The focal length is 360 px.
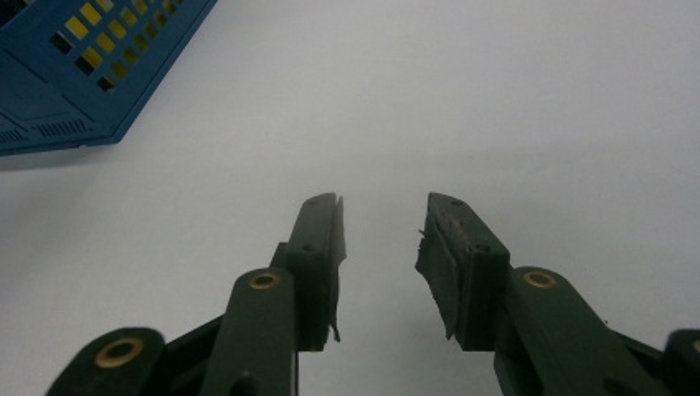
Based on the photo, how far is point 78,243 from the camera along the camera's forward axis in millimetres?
222

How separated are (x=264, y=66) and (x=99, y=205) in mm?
148

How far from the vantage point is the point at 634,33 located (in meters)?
0.170

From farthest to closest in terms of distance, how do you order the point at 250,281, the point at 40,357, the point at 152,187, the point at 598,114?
1. the point at 152,187
2. the point at 40,357
3. the point at 598,114
4. the point at 250,281

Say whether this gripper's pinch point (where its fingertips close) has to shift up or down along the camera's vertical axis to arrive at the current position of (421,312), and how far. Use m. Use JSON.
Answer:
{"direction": "down", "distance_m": 0.035}

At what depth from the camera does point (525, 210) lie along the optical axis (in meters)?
0.140

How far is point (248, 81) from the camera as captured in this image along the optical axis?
0.860 ft

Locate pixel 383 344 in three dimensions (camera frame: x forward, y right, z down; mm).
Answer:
(129, 12, 53)

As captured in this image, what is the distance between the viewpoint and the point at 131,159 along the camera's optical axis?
0.256 m

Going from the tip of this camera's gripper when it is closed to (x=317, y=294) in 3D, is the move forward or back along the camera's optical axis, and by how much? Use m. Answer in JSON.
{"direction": "back", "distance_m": 0.038}

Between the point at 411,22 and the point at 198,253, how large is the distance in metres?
0.194

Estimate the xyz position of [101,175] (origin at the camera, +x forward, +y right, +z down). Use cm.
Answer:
(25.8, -17.9, -1.6)

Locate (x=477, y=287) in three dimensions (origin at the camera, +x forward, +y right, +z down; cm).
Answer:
(7.1, 2.5, 1.8)

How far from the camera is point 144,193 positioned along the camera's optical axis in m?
0.227

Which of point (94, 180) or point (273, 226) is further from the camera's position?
point (94, 180)

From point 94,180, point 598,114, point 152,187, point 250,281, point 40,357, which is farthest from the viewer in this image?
point 94,180

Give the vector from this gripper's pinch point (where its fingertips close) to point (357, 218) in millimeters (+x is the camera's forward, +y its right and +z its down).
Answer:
(51, -5, 3)

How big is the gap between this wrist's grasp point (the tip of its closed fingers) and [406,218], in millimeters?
45

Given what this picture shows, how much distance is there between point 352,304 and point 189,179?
0.139m

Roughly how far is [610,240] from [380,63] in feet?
0.512

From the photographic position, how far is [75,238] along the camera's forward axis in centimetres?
22.6

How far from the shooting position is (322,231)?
82 mm

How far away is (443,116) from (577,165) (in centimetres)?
6.5

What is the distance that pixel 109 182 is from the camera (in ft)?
0.816

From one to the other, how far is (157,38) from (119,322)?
24.8 cm

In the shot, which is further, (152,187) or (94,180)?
(94,180)

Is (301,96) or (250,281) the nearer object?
(250,281)
